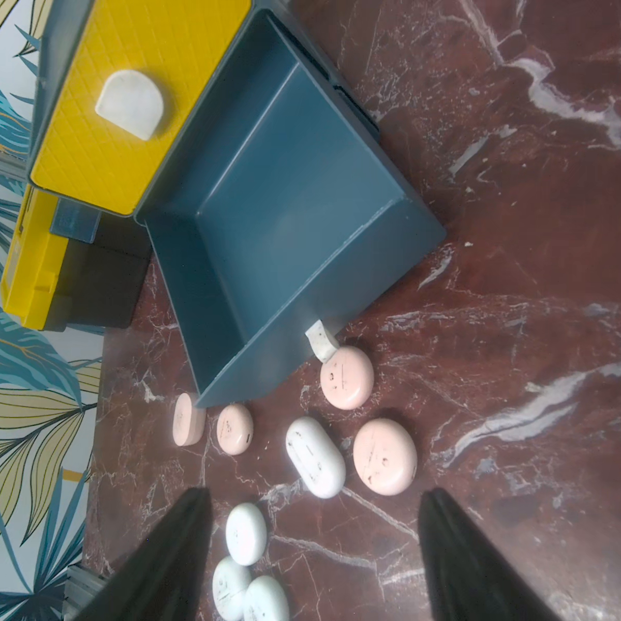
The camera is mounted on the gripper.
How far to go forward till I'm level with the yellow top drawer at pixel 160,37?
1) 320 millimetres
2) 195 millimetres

2)

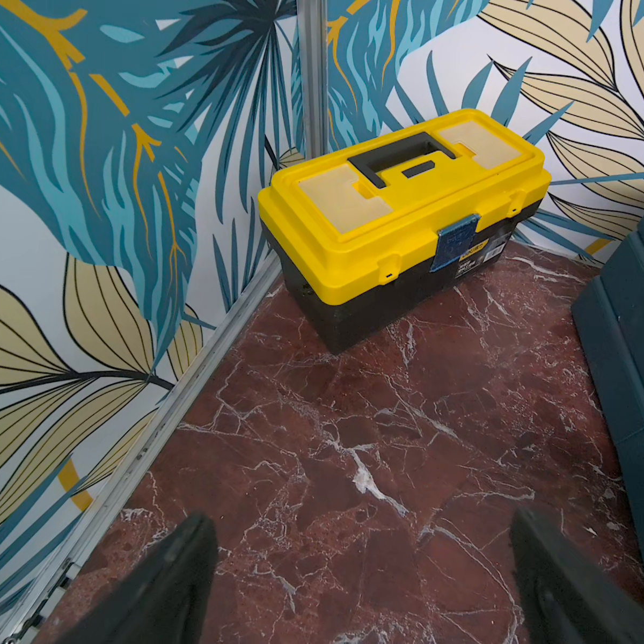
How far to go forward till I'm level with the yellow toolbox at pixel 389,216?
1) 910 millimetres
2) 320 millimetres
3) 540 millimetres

2)

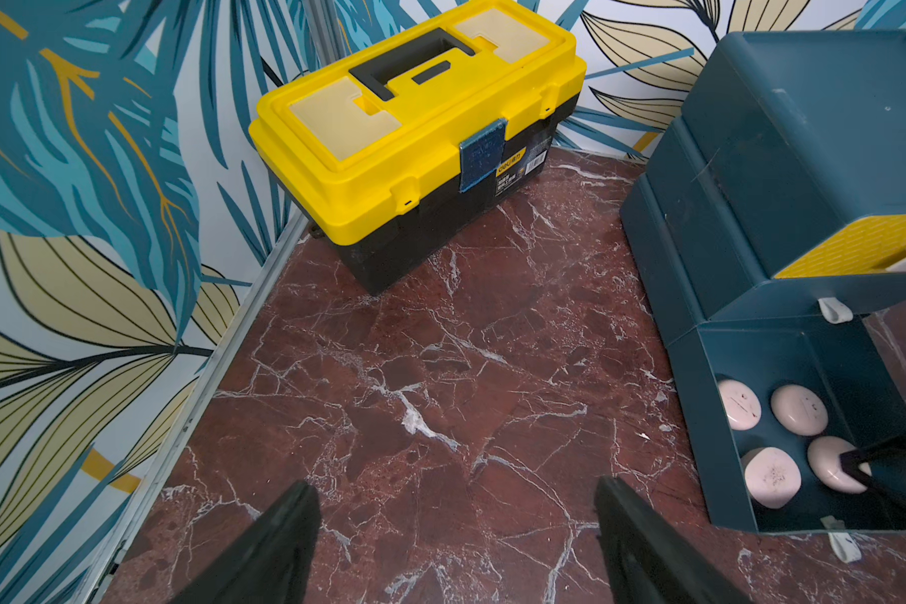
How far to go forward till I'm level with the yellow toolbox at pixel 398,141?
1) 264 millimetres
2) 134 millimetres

1)

